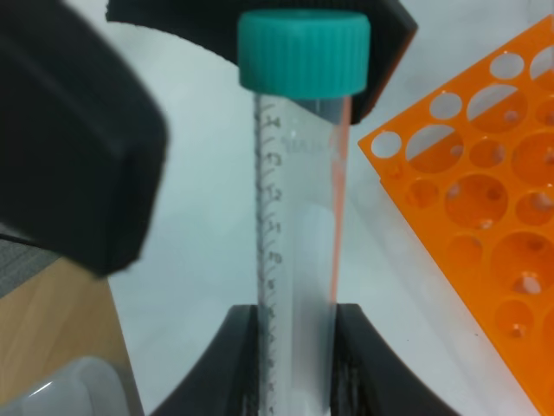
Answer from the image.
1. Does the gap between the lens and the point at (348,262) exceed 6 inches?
yes
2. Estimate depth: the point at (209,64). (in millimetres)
I'd estimate 433 millimetres.
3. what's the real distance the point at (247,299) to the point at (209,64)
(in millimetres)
I get 200 millimetres.
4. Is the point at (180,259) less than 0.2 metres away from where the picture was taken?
no
